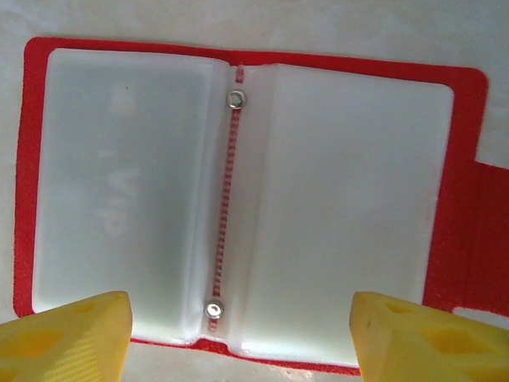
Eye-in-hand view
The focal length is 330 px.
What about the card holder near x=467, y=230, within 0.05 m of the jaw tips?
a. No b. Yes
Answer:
a.
